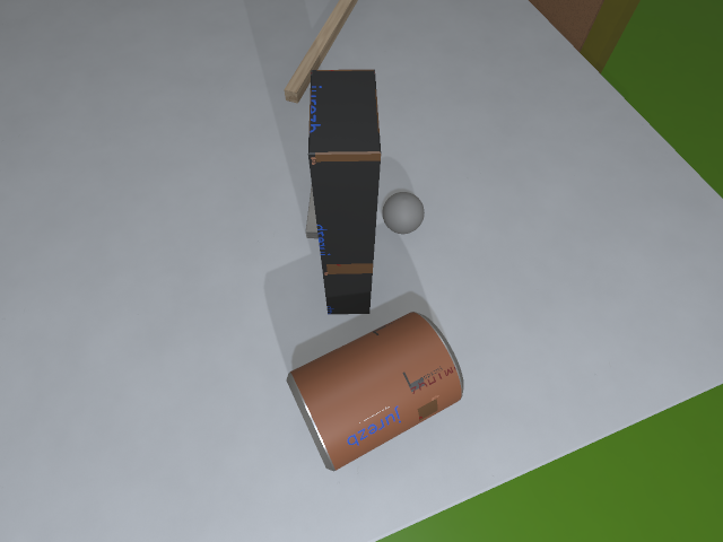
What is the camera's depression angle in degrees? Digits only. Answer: 60
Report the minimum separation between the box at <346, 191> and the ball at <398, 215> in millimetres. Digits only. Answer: 26
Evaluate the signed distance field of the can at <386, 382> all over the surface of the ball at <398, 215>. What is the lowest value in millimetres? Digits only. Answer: 96
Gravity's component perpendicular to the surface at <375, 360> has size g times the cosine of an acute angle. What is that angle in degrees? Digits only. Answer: 11
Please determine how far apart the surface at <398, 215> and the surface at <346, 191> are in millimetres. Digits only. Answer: 164
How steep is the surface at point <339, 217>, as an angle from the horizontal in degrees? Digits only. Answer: 90
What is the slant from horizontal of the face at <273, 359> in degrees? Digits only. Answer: 0
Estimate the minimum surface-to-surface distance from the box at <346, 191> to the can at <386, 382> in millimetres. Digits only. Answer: 30
